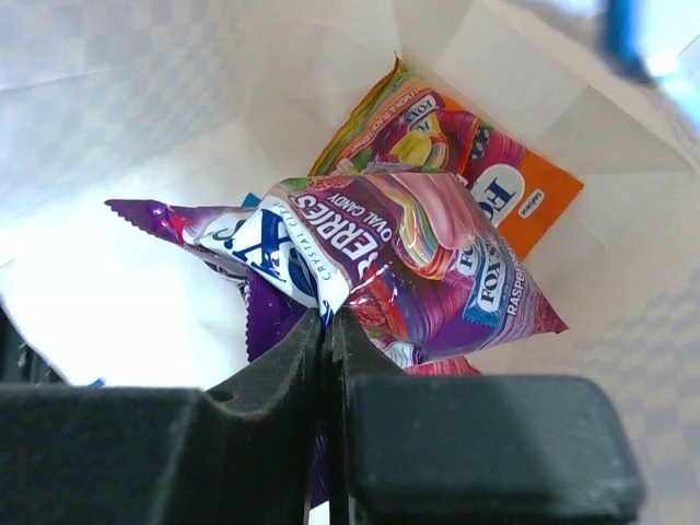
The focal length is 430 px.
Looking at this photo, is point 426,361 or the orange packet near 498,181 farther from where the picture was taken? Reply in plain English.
Comparing the orange packet near 498,181 and point 426,361, the more distant object is the orange packet near 498,181.
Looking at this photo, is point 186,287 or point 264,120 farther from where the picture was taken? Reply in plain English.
Comparing point 264,120 and point 186,287, the more distant object is point 264,120.
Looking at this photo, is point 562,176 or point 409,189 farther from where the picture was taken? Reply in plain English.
Comparing point 409,189 and point 562,176, the more distant object is point 562,176.
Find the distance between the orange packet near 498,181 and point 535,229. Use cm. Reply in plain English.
The estimated distance from point 535,229 to the orange packet near 498,181 is 5 centimetres.
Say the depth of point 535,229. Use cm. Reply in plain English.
The distance between the lens and point 535,229 is 33 centimetres.
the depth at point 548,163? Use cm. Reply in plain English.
Relative to the camera, point 548,163 sits at a depth of 32 centimetres.
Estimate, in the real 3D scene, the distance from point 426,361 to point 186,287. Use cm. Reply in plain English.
Measured in 3D, the distance from point 426,361 to point 186,287 is 17 centimetres.
